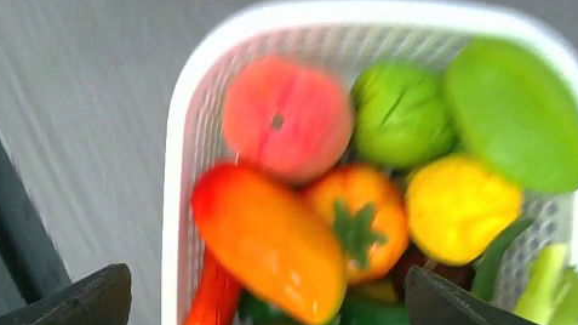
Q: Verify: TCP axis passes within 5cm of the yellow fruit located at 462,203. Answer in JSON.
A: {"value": false}
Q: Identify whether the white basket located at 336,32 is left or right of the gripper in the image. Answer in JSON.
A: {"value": "right"}
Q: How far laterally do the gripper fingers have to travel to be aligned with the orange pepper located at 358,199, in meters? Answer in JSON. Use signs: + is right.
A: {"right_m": 0.053}
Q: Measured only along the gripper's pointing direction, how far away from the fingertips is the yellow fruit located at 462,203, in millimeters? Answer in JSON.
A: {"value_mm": 87}
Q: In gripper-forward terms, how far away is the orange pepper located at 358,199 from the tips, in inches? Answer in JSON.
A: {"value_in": 4.4}
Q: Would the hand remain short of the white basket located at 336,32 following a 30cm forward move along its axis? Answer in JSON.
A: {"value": false}
